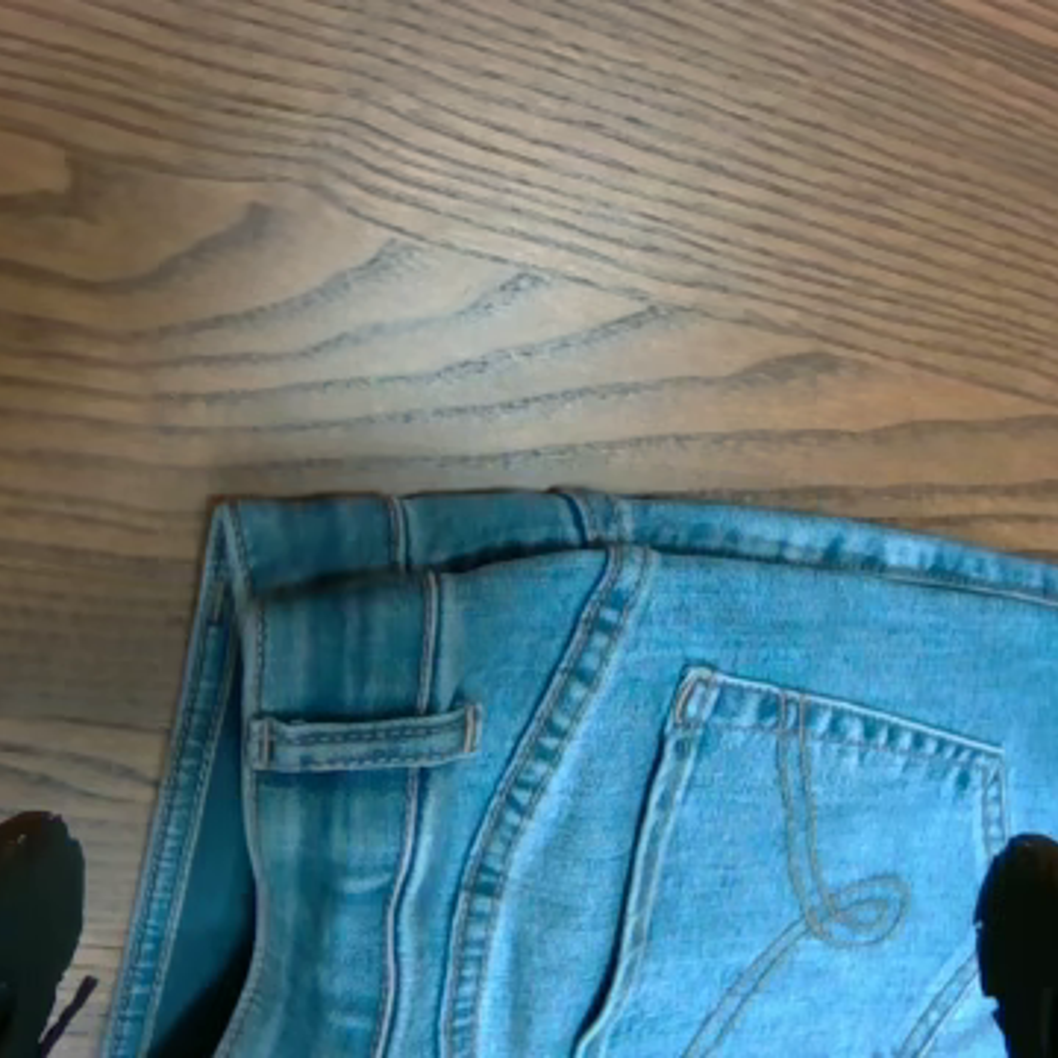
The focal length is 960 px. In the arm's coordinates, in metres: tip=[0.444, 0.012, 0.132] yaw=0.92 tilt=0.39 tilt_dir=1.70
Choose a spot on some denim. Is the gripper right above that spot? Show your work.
Denim: pixel (624, 750)
Where the gripper would land: (384, 600)
Gap right in the image ≈ 0.057 m
Gap up in the image ≈ -0.043 m
Image right, in the arm's axes = (cos(yaw), sin(yaw)) = (cos(0.92), sin(0.92)) = (0.606, 0.796)
Image up, in the arm's axes = (-sin(yaw), cos(yaw)) = (-0.796, 0.606)
Move = gap right · image right + gap up · image up = 0.057 · (0.606, 0.796) + (-0.043) · (-0.796, 0.606) = (0.069, 0.019) m
New position = tip + move = (0.444, 0.012) + (0.069, 0.019) = (0.513, 0.031) m
Distance to move = √(0.069² + 0.019²) = 0.072 m
Lined up (within 0.02 m)? 0.072 ≥ 0.02, so no
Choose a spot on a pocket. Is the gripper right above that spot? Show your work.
Pocket: pixel (818, 841)
Where the gripper would land: (384, 600)
Gap right in the image ≈ 0.118 m
Gap up in the image ≈ -0.081 m
Image right, in the arm's axes = (cos(yaw), sin(yaw)) = (cos(0.92), sin(0.92)) = (0.606, 0.796)
Image up, in the arm's axes = (-sin(yaw), cos(yaw)) = (-0.796, 0.606)
Move = gap right · image right + gap up · image up = 0.118 · (0.606, 0.796) + (-0.081) · (-0.796, 0.606) = (0.136, 0.045) m
New position = tip + move = (0.444, 0.012) + (0.136, 0.045) = (0.580, 0.057) m
Distance to move = √(0.136² + 0.045²) = 0.143 m
Lined up (within 0.02 m)? 0.143 ≥ 0.02, so no
